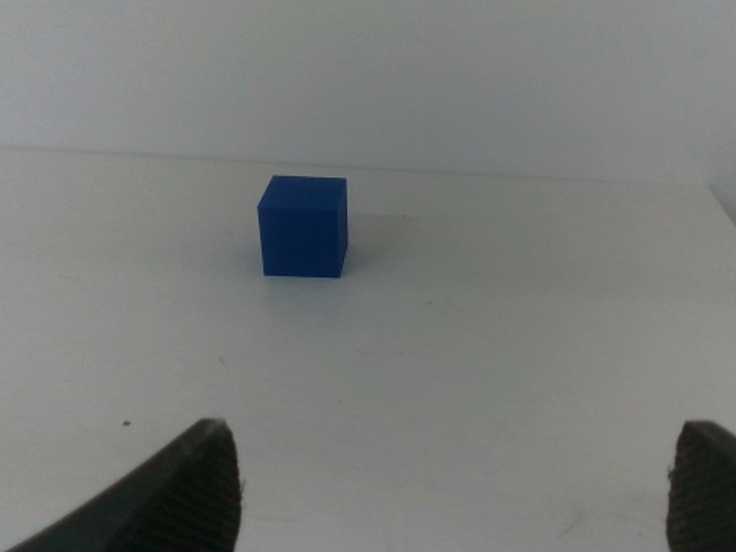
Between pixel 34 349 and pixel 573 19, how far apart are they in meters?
0.46

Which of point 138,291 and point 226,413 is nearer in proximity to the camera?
point 226,413

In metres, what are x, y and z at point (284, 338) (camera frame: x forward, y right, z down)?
(0.416, -0.048, 0.036)

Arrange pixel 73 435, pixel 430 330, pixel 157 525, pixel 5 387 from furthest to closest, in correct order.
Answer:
pixel 430 330 → pixel 5 387 → pixel 73 435 → pixel 157 525

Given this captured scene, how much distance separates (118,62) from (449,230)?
329mm

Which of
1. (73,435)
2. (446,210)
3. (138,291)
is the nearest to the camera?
(73,435)

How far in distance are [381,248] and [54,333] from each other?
217 millimetres

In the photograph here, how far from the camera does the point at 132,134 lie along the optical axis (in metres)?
0.67

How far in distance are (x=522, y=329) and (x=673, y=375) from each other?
87 millimetres

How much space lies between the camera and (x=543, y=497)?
1.015 ft

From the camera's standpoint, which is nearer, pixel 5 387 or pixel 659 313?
pixel 5 387

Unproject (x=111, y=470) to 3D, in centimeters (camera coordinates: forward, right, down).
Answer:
(32.6, -11.3, 8.6)

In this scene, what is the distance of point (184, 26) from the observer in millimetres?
615

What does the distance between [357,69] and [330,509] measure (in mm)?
414

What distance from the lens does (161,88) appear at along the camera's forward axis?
64.3 cm

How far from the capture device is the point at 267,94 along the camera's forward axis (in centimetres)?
63.4

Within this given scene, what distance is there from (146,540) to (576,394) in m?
0.32

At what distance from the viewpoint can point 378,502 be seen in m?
0.31

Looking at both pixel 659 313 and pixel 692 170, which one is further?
pixel 692 170

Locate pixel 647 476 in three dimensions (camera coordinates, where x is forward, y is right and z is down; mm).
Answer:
(319, 127, 91)

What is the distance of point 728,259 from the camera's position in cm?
50.1

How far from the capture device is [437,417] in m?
0.35

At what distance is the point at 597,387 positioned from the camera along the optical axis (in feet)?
1.23
